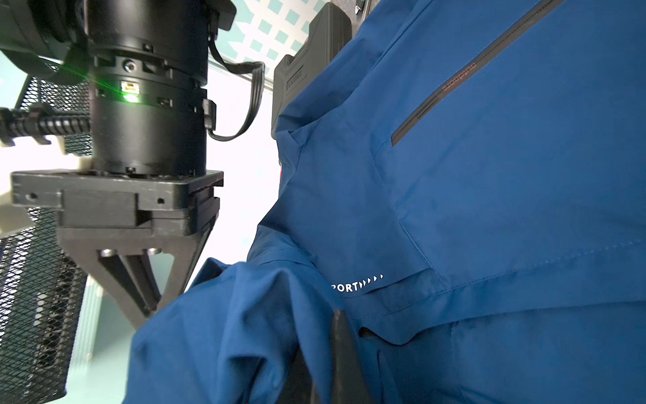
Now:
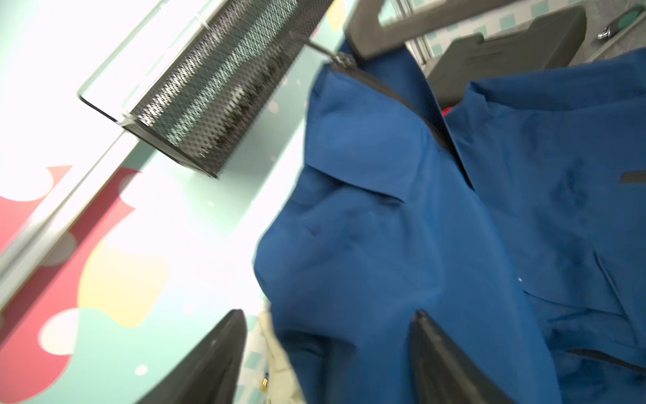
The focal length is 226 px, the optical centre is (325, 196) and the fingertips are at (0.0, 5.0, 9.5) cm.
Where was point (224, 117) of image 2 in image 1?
[37, 333]
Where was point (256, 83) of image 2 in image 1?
[58, 274]
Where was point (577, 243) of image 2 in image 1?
[391, 216]
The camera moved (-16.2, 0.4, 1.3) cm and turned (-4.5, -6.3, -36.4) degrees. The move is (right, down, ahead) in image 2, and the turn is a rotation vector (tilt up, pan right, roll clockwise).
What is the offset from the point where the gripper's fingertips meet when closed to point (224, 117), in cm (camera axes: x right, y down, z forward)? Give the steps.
Same point in image 1: (37, 333)
Lens distortion: small
Without the rotation = (37, 333) rotated by (4.5, 6.3, 36.4) degrees = (81, 135)
Disparity in x = 81 - 224 = -143 px
Pixels from centre = 81 - 325 = -244 px
Depth = (focal length * move right - pixels from centre * move ahead) / disparity = (226 * (-16.2) - (-244) * 1.3) / (-143) = (-3661.2 - (-317.2)) / (-143) = -3344 / (-143) = 23.4 cm
Right of the camera ~ -10.5 cm
Down from the camera ~ -7.7 cm
Offset = (right, down, depth) - fingertips = (-10.5, -7.7, 23.4) - (0.0, 5.0, 9.5) = (-10.5, -12.7, 13.9) cm
Between the fingers? no
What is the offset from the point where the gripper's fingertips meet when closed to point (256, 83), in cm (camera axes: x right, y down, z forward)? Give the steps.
Same point in image 1: (58, 274)
Lens distortion: small
Without the rotation = (58, 274) rotated by (4.5, 6.3, 36.4) degrees = (119, 102)
Disparity in x = 119 - 256 = -137 px
Pixels from centre = 119 - 325 = -206 px
Depth = (focal length * move right - pixels from centre * move ahead) / disparity = (226 * (-16.2) - (-206) * 1.3) / (-137) = (-3661.2 - (-267.8)) / (-137) = -3393.4 / (-137) = 24.8 cm
Right of the camera ~ -7.6 cm
Down from the camera ~ -11.5 cm
Offset = (right, down, depth) - fingertips = (-7.6, -11.5, 24.8) - (0.0, 5.0, 9.5) = (-7.6, -16.5, 15.3) cm
Between the fingers? no
